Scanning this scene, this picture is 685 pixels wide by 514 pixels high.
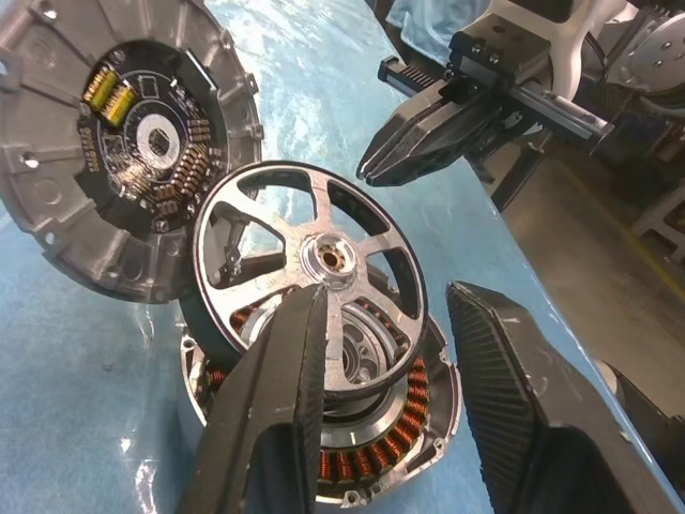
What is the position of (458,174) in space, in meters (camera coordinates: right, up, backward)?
(0.095, 0.076, -0.350)

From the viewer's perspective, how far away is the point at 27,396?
0.129m

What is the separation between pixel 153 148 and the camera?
12.0cm

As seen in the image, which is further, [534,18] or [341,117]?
[341,117]

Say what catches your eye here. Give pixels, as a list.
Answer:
- rotor (324, 281)

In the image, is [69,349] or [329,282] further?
[69,349]

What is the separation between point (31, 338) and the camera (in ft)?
0.463

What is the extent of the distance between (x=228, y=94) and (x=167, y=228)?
5.1 cm

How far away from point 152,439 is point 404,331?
8.8 centimetres

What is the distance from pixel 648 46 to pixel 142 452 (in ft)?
1.065

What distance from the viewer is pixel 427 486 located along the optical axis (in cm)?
15.7

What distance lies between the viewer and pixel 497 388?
69mm

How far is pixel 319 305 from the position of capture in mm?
88

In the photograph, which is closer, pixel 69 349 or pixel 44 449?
pixel 44 449

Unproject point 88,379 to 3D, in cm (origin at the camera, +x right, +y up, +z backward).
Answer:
(-8.6, -3.9, -13.9)

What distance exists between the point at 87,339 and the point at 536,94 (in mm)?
202

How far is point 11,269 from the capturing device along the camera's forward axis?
15.6 cm

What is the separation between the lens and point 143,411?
138 mm
